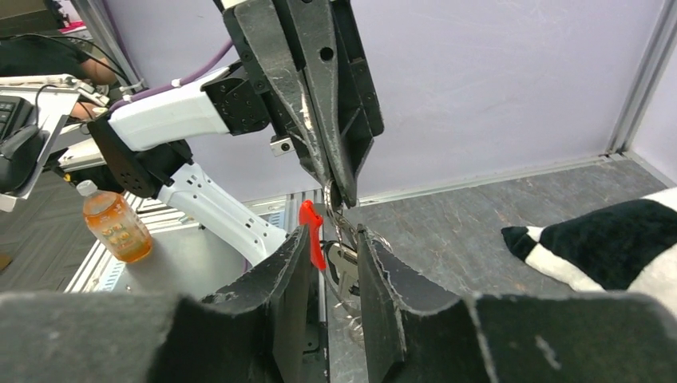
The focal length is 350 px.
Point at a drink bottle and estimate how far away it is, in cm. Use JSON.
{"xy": [116, 227], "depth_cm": 72.1}
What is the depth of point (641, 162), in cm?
75.2
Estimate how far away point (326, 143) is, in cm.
16.9
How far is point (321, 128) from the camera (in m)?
0.172
